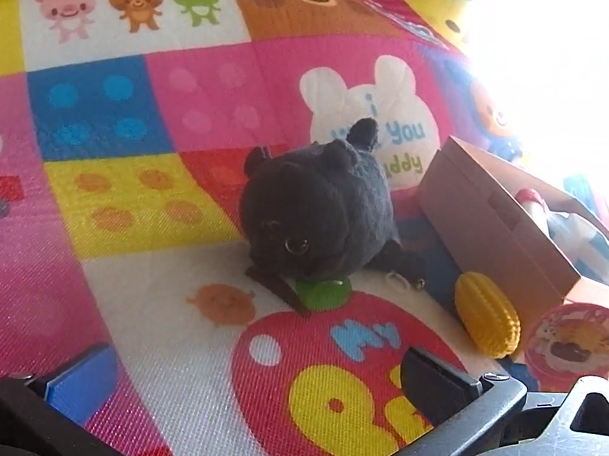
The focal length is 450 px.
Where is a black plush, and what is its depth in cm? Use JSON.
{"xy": [318, 212], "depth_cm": 19.9}
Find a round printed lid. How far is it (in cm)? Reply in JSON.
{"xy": [577, 340], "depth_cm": 21.6}
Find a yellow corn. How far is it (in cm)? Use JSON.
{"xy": [488, 322], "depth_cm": 22.7}
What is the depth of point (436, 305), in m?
0.26
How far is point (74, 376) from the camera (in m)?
0.11
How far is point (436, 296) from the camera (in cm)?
27.0
